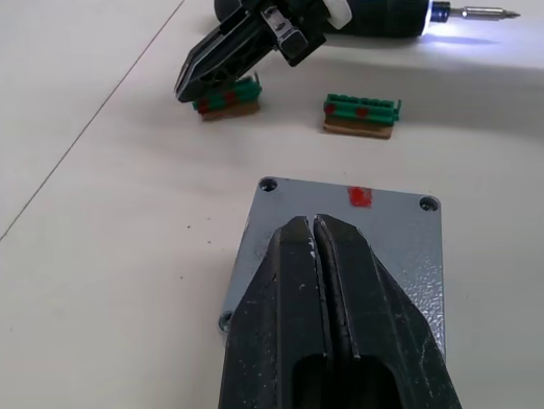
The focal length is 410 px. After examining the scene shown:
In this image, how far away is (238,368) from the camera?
0.189 ft

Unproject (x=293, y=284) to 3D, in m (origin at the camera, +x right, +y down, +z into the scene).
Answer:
(0.003, 0.013, 0.067)

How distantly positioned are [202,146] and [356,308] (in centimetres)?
20.1

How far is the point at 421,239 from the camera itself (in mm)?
151

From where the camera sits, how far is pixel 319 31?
0.763 feet

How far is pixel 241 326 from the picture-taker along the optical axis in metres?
0.06

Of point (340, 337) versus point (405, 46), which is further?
point (405, 46)

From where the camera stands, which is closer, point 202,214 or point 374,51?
point 202,214

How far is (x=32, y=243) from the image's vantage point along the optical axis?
21.7 centimetres

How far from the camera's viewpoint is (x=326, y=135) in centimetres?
24.7

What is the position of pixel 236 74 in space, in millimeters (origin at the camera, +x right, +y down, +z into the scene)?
(-22, -78, 243)

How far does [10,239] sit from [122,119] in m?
0.10

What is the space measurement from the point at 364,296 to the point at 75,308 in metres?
0.17

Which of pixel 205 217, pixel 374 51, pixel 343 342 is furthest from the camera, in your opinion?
pixel 374 51

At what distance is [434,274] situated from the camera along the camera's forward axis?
14.8 cm

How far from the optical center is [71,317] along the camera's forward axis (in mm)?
187

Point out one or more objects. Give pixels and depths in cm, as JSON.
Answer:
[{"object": "dark pen-type electric screwdriver", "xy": [427, 18], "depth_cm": 28.9}, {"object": "small green block", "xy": [230, 101], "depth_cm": 25.9}, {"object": "flat grey square lid", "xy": [375, 231], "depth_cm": 14.6}]
